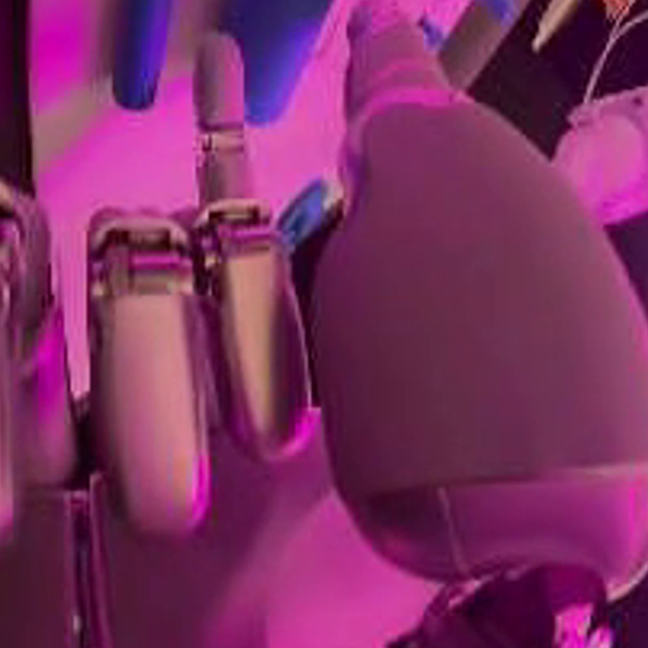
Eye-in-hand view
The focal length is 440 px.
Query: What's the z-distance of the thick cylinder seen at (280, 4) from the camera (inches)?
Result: Approx. 4.3 inches
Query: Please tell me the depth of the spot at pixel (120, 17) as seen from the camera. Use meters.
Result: Approx. 0.096 meters
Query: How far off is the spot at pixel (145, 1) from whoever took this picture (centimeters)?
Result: Approx. 9.0 centimeters
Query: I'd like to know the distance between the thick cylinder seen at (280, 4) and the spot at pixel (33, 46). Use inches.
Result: Approx. 2.8 inches
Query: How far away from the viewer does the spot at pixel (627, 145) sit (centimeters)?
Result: Approx. 39.0 centimeters
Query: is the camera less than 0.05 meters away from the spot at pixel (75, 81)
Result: No
